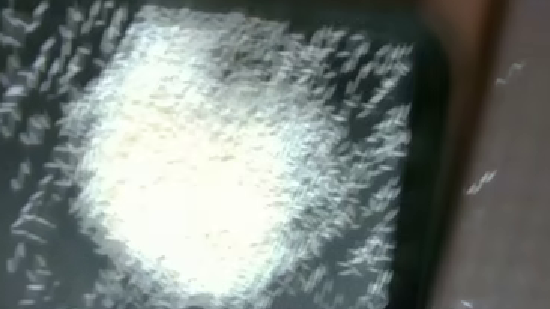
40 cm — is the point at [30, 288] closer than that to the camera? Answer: yes
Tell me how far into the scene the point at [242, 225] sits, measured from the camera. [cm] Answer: 24.0 cm
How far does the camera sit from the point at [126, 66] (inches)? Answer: 9.1 in
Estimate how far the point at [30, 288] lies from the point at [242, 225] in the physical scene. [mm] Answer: 106 mm
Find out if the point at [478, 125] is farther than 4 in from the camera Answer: yes
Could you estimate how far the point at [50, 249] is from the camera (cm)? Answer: 23.9 cm
